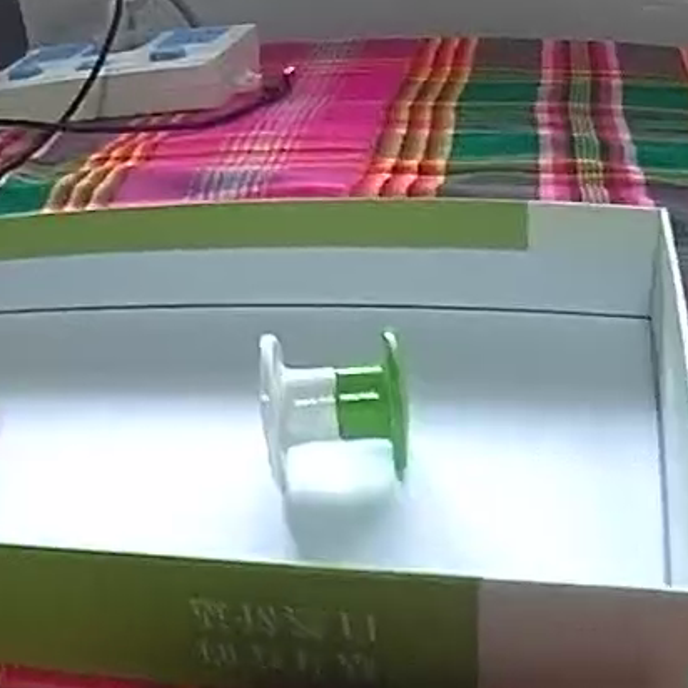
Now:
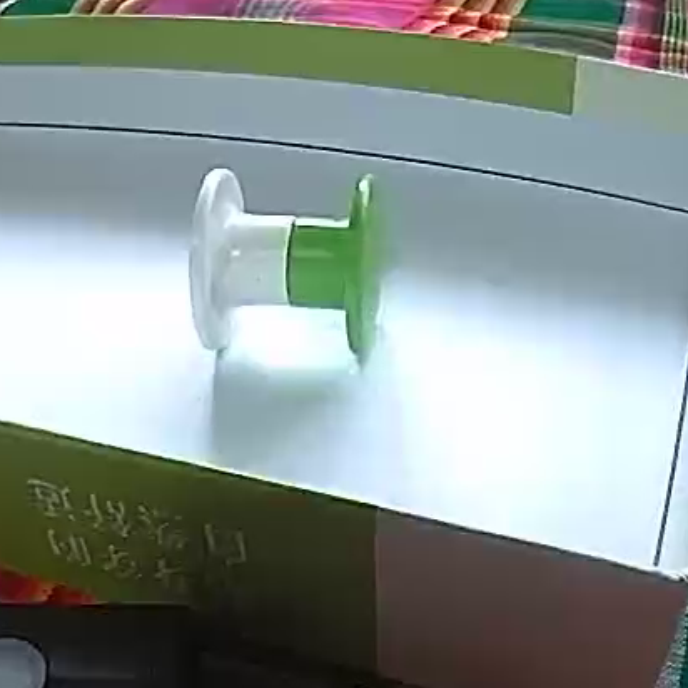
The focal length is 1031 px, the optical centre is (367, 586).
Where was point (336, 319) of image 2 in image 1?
[382, 446]
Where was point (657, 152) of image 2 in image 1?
[602, 273]
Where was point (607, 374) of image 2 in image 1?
[598, 459]
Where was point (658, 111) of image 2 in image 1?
[598, 239]
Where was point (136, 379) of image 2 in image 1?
[219, 519]
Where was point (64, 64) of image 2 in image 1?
[79, 253]
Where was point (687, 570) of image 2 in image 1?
out of view
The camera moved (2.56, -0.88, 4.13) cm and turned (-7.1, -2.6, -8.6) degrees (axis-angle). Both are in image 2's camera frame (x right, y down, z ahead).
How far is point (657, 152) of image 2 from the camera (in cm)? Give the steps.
Same point in image 1: (602, 273)
Lens distortion: too large to triangulate
Depth ≈ 21.5 cm
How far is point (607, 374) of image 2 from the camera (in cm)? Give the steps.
Same point in image 1: (598, 459)
Lens distortion: too large to triangulate
Depth ≈ 18.8 cm
